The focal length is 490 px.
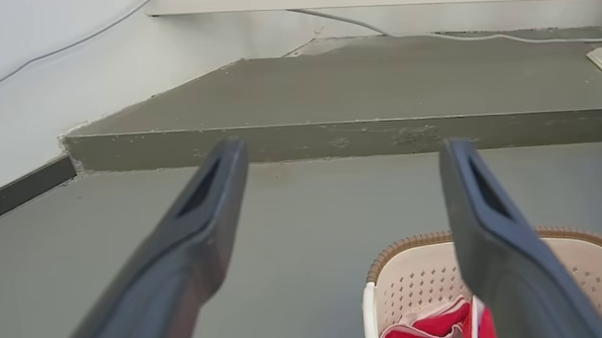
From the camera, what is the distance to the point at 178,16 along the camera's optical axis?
835 mm

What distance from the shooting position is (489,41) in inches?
39.32

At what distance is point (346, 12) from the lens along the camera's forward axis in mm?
1000

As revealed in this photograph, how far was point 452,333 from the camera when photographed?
0.53m

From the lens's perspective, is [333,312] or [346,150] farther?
[346,150]

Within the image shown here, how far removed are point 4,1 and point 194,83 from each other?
0.34 meters

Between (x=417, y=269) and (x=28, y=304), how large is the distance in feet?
1.63

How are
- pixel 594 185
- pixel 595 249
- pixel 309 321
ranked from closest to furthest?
1. pixel 595 249
2. pixel 309 321
3. pixel 594 185

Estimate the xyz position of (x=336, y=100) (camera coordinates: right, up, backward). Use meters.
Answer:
(0.063, 0.124, -0.846)

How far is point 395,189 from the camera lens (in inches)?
30.35

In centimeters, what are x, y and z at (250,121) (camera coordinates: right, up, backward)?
(-8.4, 8.2, -80.8)

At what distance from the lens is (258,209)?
29.71 inches

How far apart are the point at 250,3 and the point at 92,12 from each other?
24.3 centimetres

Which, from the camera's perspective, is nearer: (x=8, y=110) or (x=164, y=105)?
(x=8, y=110)

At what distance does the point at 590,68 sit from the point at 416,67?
33.9 centimetres

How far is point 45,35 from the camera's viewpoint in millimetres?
688

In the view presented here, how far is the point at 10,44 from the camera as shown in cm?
66.0

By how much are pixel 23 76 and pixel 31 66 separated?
0.058 feet

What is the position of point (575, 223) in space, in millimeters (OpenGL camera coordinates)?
(401, -80, -689)

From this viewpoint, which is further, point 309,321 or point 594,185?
point 594,185

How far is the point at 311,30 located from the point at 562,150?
561 mm

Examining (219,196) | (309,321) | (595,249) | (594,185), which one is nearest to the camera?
(219,196)

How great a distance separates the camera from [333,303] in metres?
0.62
